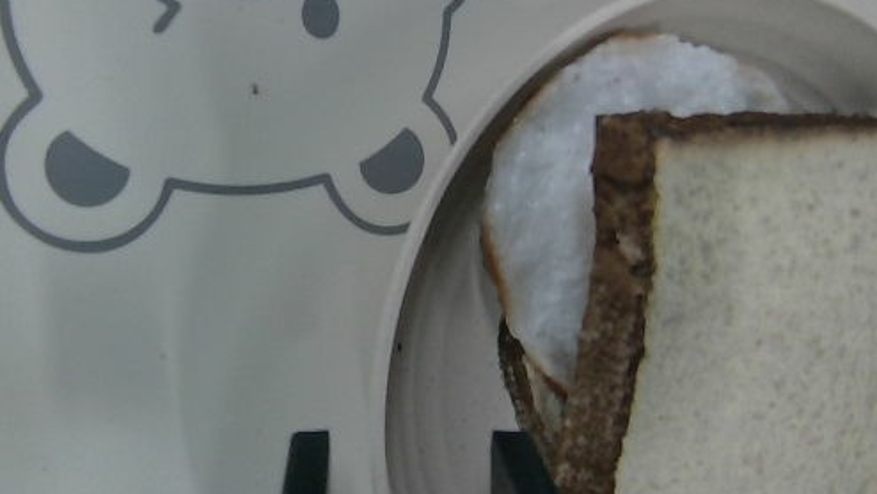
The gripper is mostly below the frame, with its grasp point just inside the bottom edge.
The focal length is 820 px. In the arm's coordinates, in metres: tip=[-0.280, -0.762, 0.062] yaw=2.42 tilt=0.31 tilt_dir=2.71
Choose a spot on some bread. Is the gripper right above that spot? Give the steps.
Bread: pixel (737, 409)
Spot straight below the gripper: (346, 421)
Error right in the image ≈ 0.082 m
Error up in the image ≈ 0.005 m
Image right, in the arm's axes = (cos(yaw), sin(yaw)) = (cos(2.42), sin(2.42)) = (-0.751, 0.661)
Image up, in the arm's axes = (-sin(yaw), cos(yaw)) = (-0.661, -0.751)
Move = error right * image right + error up * image up = 0.082 * (-0.751, 0.661) + 0.005 * (-0.661, -0.751) = (-0.065, 0.050) m
Goal = tip + move = (-0.280, -0.762) + (-0.065, 0.050) = (-0.345, -0.712) m
Length of the move = sqrt((-0.065)^2 + 0.050^2) = 0.082 m
Lined up (within 0.02 m)? 0.082 >= 0.02, so no
